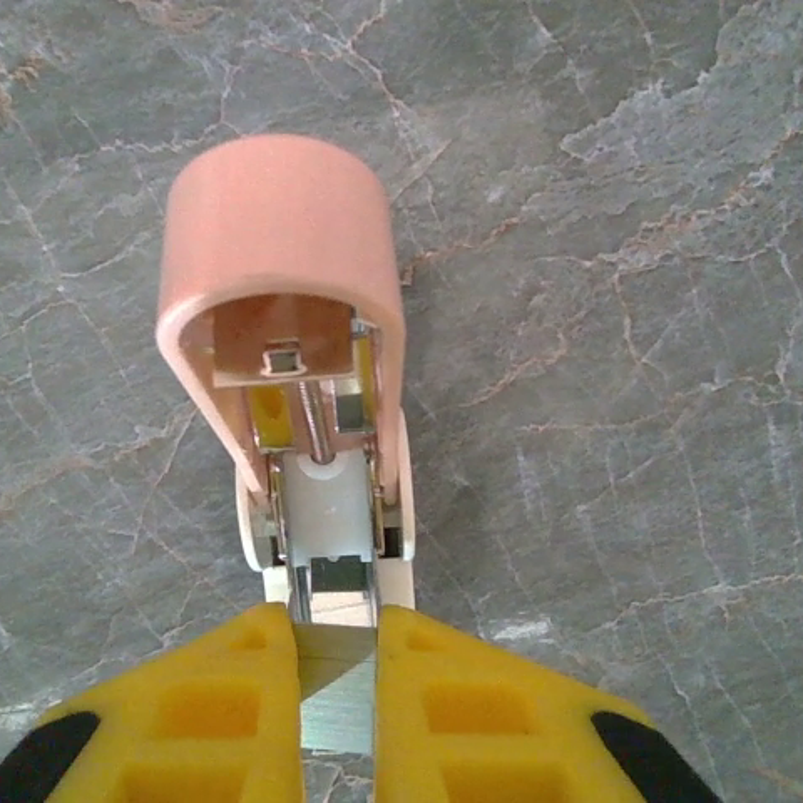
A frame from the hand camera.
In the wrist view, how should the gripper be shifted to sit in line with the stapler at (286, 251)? 0 cm left / 6 cm up
